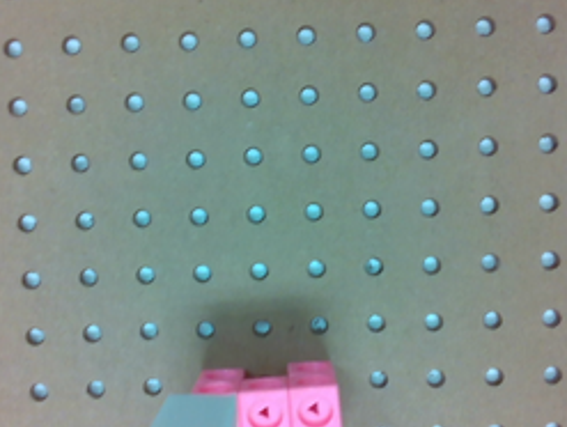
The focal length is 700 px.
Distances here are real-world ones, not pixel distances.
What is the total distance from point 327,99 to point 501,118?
7.5cm

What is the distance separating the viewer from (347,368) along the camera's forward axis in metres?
0.31

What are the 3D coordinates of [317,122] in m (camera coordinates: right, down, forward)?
(0.015, -0.039, 0.305)

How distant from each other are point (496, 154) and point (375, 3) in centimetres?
8.3

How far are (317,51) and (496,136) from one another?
0.278 ft

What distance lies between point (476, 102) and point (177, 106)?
0.13 metres

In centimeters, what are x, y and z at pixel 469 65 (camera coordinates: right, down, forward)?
(7.9, -6.3, 30.4)

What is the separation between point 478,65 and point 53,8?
0.597 ft

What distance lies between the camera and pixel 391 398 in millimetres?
310

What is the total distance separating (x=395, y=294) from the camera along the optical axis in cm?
30.8

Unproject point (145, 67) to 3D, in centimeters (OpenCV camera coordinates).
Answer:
(-5.9, -6.2, 30.4)

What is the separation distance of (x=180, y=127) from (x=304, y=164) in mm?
56

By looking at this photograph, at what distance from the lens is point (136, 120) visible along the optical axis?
0.30 meters

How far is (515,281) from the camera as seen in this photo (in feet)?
1.01

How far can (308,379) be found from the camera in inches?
11.08

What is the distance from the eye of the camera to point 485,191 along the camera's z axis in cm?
30.6

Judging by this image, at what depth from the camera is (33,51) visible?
303 millimetres

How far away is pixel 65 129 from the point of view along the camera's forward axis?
305 mm
